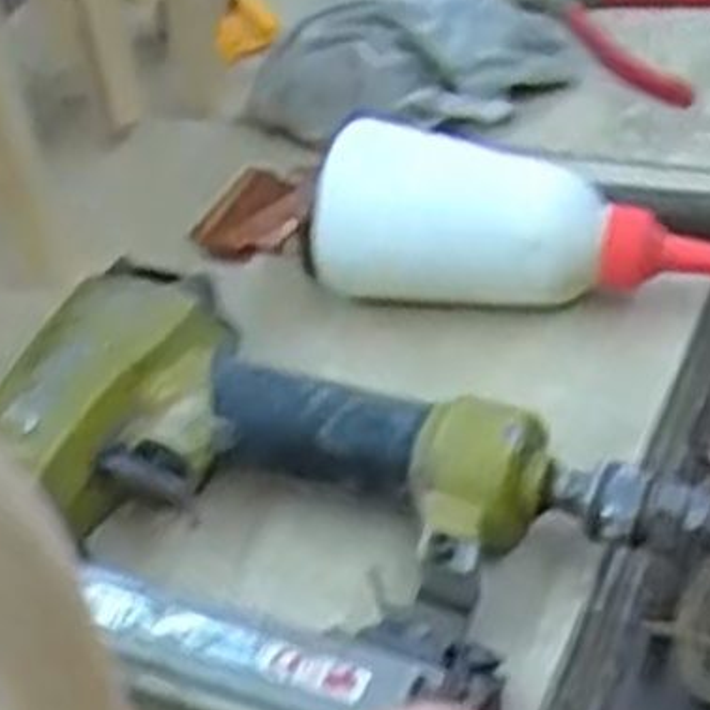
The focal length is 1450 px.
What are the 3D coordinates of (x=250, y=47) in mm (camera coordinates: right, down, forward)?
(-52, -155, 733)

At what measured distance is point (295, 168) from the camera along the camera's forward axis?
0.658 metres

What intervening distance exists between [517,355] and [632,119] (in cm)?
17.9

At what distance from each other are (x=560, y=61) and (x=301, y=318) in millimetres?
201

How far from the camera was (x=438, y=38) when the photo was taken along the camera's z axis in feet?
2.132

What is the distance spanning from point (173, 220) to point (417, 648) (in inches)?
11.24

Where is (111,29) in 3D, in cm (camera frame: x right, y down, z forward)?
(-11.0, -14.8, 66.1)

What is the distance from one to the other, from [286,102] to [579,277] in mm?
201

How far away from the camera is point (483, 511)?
419mm

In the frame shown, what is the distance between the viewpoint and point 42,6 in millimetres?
634

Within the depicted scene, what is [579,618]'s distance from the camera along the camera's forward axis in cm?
41.5

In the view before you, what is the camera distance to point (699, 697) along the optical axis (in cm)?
121.3

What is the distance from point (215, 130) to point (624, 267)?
24.6cm

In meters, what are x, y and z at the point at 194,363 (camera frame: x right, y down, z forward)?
(-0.052, 0.003, 0.476)

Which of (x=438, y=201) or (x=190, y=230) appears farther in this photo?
(x=190, y=230)

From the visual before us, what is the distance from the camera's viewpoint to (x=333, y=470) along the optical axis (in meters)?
0.447

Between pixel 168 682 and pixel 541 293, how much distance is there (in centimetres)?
19.9

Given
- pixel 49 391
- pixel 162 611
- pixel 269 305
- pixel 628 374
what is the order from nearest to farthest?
pixel 162 611, pixel 49 391, pixel 628 374, pixel 269 305

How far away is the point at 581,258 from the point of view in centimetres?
51.0

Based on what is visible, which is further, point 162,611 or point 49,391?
point 49,391

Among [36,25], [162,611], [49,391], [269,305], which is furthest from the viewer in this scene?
[36,25]

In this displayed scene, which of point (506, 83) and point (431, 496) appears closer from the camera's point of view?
point (431, 496)

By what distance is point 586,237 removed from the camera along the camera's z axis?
516mm
